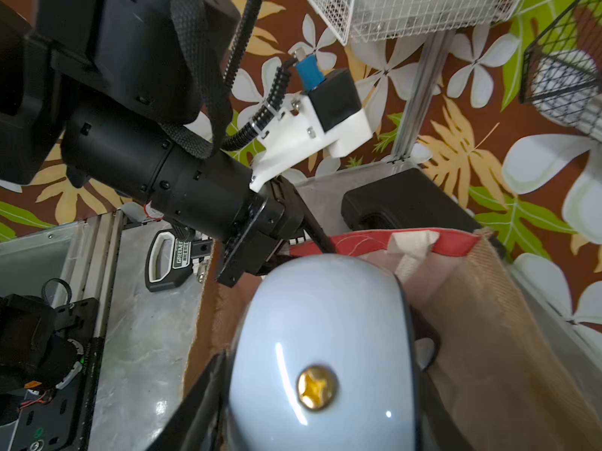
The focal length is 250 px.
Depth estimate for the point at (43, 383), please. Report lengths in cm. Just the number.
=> 32.6
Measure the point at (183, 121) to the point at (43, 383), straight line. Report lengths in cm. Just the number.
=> 41.9
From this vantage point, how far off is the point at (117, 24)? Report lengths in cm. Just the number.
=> 10.4
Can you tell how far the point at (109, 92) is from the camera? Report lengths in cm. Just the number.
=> 11.9
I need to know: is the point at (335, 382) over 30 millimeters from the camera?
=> yes
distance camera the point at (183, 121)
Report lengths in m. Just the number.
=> 0.138
